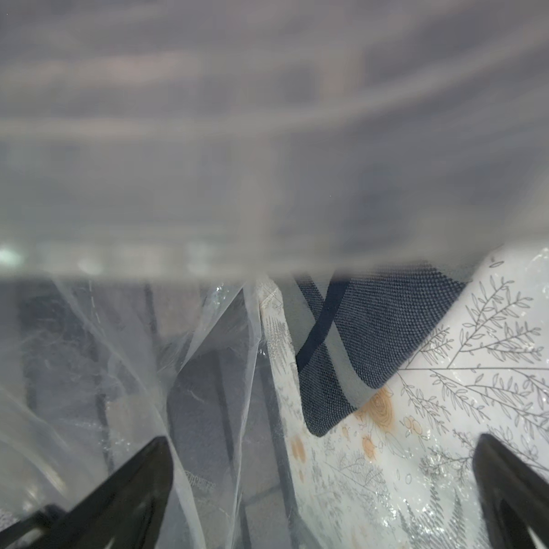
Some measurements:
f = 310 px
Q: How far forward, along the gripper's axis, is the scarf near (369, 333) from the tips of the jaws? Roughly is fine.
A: ~12 centimeters
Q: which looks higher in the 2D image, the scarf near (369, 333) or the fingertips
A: the scarf near (369, 333)
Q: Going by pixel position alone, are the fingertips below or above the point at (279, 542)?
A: above
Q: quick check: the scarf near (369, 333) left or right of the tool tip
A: right
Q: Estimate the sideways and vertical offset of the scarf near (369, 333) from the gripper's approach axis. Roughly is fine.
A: 4 centimeters right / 5 centimeters down
